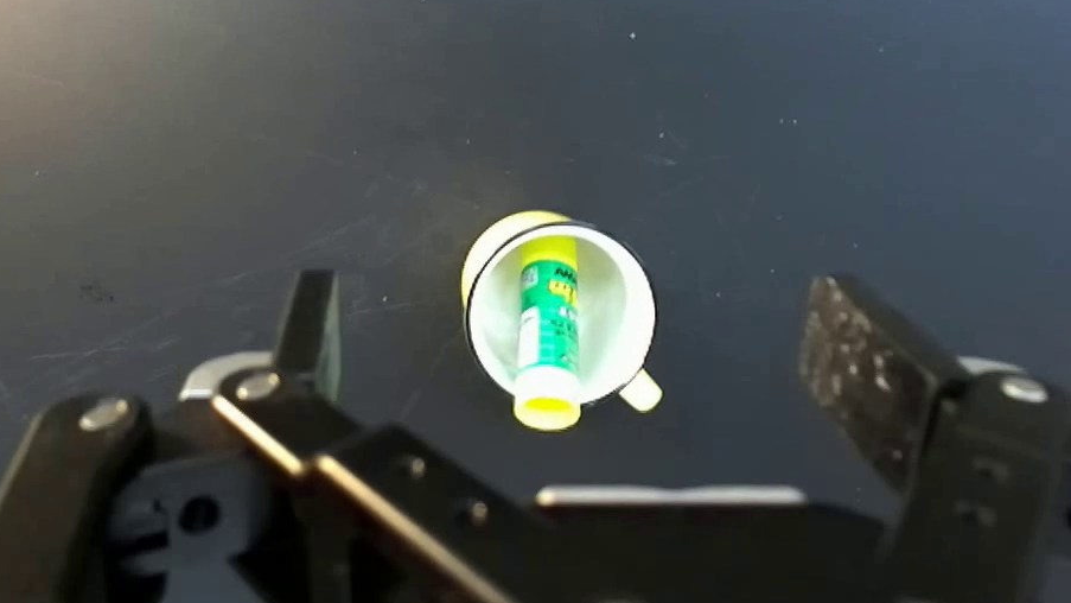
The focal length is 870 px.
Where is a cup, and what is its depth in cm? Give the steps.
Pixel: (617, 305)
Edge pixels: (467, 335), (653, 297)
Size in pixels = √((653 - 467)² + (335 - 297)²) = 190 px
Physical size ≈ 9.4 cm
Distance from the camera = focal length × physical size / size in pixels = 870 × 9.4 / 190 = 43.0 cm
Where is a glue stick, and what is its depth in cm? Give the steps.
Pixel: (548, 391)
Edge pixels: (518, 333), (577, 333)
Size in pixels = 577 - 518 = 59 px
Physical size ≈ 2.8 cm
Distance from the camera = focal length × physical size / size in pixels = 870 × 2.8 / 59 = 41.3 cm
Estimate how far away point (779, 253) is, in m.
0.515
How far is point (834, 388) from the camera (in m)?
0.151
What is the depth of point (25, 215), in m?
0.500
